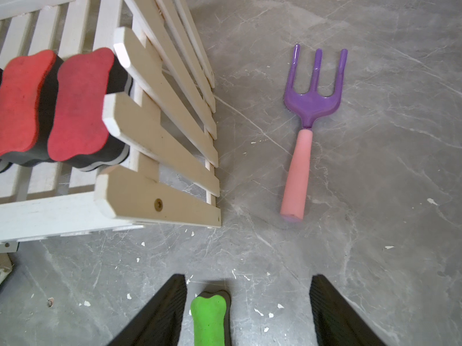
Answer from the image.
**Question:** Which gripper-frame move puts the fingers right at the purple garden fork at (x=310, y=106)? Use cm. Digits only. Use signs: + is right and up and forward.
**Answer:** +8.3, +4.9, +19.9

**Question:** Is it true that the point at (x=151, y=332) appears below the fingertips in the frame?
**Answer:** yes

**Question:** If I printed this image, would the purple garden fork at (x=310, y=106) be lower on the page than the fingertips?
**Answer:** no

